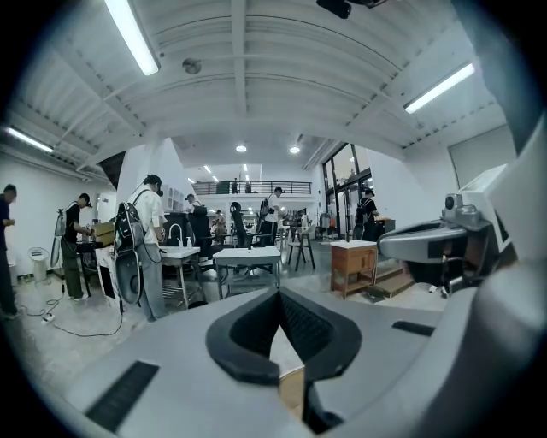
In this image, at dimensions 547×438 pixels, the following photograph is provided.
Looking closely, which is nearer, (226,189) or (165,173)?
(165,173)

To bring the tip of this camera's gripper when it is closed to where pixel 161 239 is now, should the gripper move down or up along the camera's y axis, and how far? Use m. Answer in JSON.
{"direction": "down", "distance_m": 0.159}

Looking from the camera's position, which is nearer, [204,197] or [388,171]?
[388,171]

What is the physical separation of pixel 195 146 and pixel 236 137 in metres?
2.342

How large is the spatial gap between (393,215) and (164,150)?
6.287 meters

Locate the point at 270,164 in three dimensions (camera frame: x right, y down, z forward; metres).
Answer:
(-0.316, -3.205, 7.000)

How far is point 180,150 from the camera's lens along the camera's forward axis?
18.139 feet

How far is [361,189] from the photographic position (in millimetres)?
4300

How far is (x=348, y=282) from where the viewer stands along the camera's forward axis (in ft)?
5.717

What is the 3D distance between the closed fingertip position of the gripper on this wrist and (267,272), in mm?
1802

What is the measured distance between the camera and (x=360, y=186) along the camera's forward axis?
4.309m

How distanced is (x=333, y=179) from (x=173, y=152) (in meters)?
6.509

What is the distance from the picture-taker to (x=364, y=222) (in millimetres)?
2606

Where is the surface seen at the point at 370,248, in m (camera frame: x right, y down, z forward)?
(1.328, 0.391, 1.558)

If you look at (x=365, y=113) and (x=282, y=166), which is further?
(x=282, y=166)

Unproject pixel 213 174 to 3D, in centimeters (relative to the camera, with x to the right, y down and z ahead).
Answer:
(-367.7, -268.7, 687.9)

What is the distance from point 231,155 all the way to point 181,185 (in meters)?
3.842

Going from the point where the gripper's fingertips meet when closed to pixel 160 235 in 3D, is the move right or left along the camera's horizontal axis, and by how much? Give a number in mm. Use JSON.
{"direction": "left", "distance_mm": 1246}

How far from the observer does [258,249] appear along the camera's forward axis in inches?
61.66

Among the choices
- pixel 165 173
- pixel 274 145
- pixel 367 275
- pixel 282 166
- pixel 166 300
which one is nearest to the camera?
pixel 166 300

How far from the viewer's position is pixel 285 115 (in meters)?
1.706

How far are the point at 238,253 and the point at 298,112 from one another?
225.9cm

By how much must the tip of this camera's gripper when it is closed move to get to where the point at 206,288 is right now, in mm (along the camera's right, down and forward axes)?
(-983, 900, 1445)

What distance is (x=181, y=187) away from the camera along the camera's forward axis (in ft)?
11.458

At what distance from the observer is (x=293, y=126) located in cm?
175.9

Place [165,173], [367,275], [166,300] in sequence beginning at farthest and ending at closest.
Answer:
[165,173] > [367,275] > [166,300]

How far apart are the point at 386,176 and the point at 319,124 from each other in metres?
2.657
